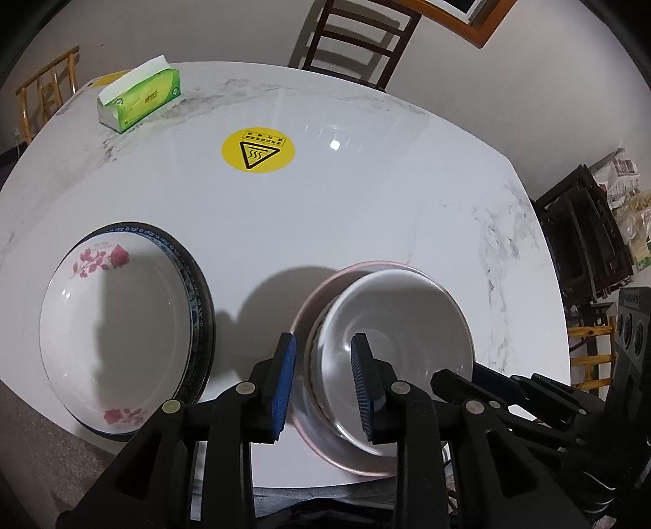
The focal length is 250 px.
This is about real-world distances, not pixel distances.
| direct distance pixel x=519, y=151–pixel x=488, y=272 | 157.2cm. |
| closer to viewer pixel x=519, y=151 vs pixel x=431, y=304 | Pixel x=431, y=304. |
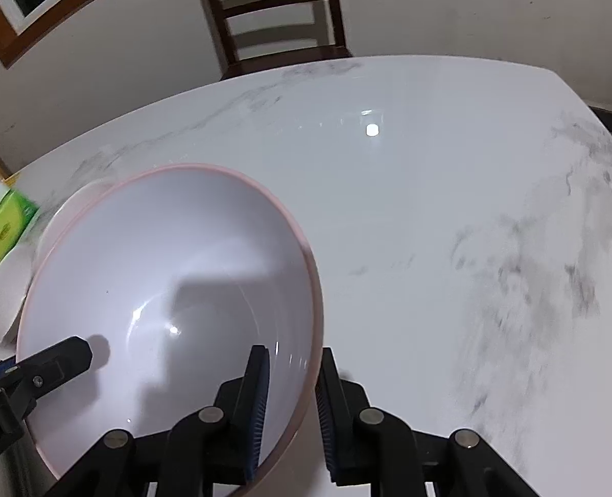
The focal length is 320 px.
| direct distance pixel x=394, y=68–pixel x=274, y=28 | 66.5cm. |
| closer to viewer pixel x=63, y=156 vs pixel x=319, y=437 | Pixel x=319, y=437. |
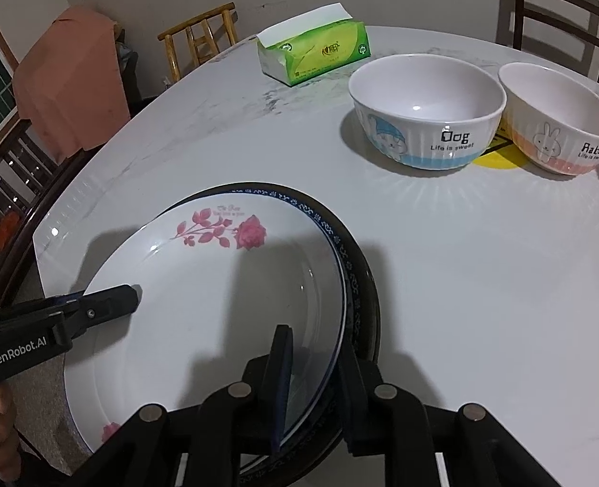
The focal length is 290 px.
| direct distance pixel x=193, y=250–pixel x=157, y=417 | 13.8cm. |
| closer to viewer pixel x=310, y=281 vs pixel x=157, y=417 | Pixel x=157, y=417. |
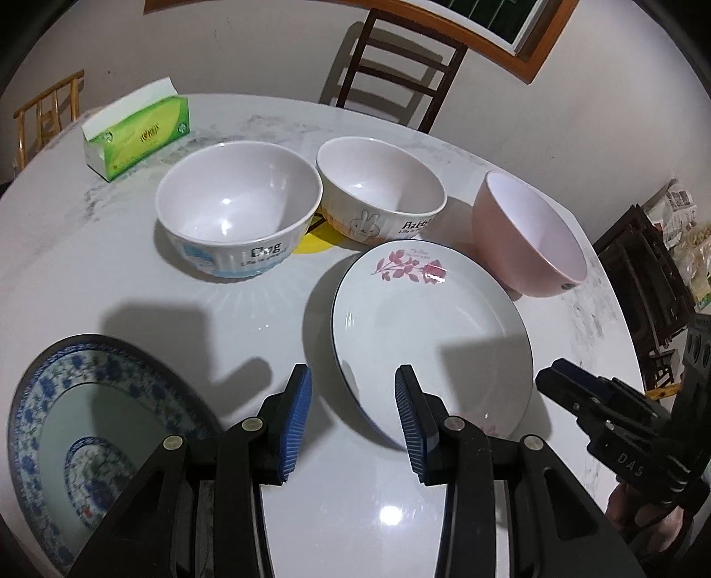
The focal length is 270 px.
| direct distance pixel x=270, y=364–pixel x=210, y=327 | 4.9cm. |
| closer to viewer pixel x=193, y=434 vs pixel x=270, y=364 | Pixel x=193, y=434. |
